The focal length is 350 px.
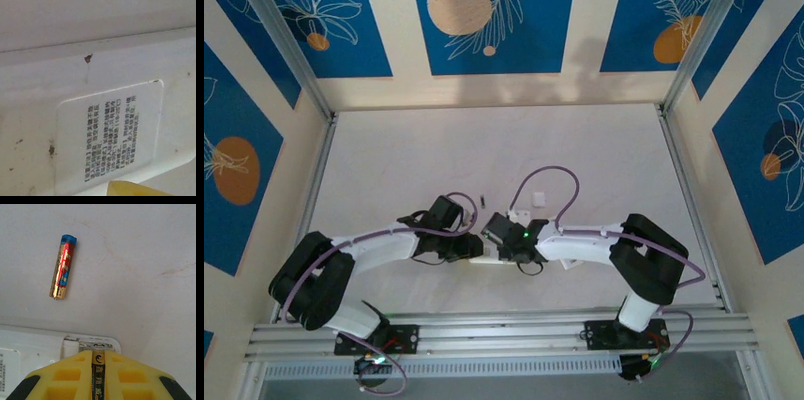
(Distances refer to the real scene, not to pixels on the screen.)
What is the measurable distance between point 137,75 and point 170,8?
4.0 centimetres

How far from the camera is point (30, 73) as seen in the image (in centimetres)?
8.7

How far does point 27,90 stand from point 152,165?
0.061m

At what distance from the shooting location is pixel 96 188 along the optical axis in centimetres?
11.3

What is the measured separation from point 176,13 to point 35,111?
7.7 cm

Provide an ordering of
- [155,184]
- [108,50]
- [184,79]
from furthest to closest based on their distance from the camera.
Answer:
[155,184]
[184,79]
[108,50]

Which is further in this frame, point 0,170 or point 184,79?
point 184,79

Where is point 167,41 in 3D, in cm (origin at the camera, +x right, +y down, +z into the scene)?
(2.3, -1.9, 11.9)

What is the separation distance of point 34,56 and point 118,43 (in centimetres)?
3.1

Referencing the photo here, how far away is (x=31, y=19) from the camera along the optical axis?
0.097 metres

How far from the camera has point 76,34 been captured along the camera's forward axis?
0.110 meters

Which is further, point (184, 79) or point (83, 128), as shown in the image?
point (184, 79)

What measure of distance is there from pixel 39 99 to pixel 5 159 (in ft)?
0.057

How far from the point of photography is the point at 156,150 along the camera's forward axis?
0.126 metres

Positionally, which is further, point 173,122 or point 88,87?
point 173,122

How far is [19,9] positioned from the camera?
3.69 inches

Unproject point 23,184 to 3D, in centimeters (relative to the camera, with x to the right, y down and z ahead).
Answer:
(-2.0, 2.3, 9.2)

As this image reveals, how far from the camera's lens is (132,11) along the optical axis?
4.83 inches

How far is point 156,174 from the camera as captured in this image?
0.433 ft

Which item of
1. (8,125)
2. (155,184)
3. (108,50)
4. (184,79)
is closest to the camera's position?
(8,125)

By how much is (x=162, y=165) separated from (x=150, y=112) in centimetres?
2.5

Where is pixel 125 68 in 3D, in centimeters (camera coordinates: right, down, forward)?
(0.8, -0.9, 10.6)

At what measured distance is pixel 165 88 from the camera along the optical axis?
11.9 cm
